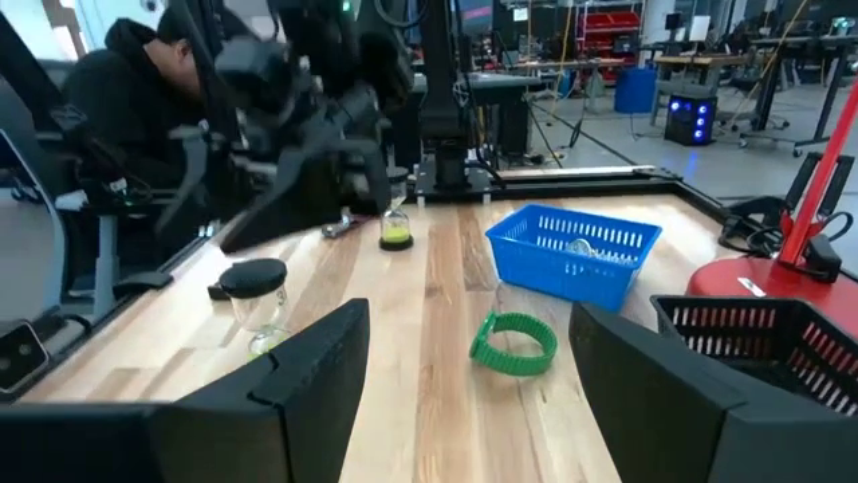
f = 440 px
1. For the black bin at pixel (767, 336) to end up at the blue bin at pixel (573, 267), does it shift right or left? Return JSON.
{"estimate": "left"}
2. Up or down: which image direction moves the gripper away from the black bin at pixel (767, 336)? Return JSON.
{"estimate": "up"}
